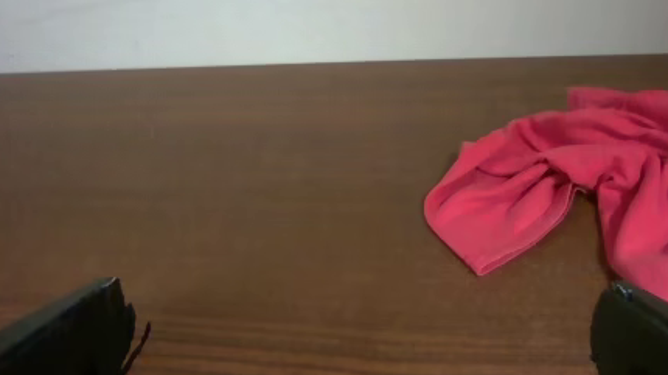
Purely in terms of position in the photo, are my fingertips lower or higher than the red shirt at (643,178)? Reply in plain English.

The fingertips are lower in the photo.

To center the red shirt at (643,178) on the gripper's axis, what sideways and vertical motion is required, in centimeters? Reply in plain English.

Aligning the claw with the red shirt at (643,178) in gripper coordinates takes 19.7 cm to the right and 11.1 cm down.

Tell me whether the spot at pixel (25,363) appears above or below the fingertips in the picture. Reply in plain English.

The spot at pixel (25,363) appears below the fingertips in the picture.

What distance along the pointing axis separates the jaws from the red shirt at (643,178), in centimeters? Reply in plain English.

In the gripper's forward direction, the gap from the tips to the red shirt at (643,178) measures 23.3 cm.

